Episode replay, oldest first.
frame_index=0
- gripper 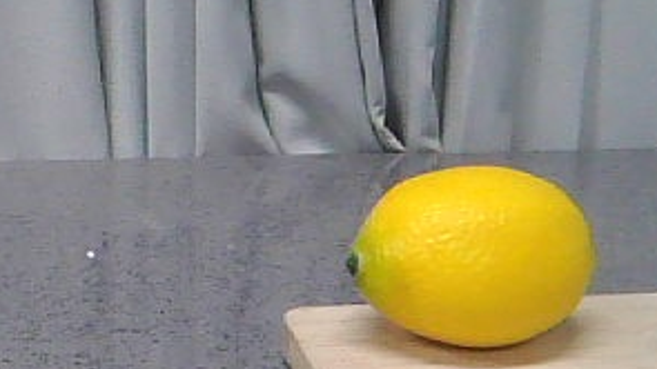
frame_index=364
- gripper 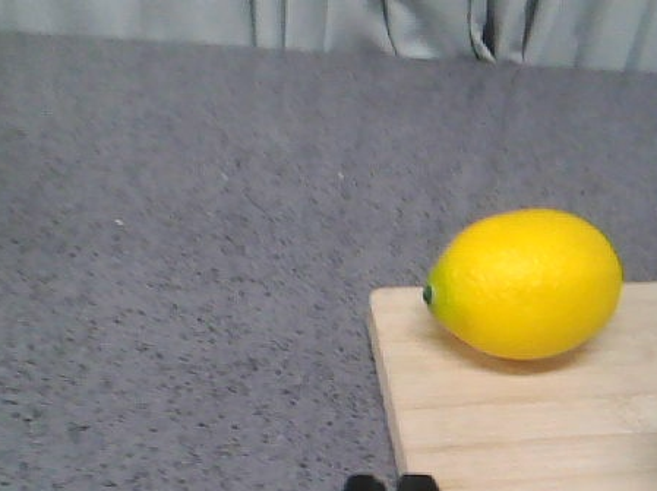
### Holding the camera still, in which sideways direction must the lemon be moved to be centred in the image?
left

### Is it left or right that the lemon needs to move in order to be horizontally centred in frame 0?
left

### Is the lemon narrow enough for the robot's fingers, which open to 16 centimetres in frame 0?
Yes.

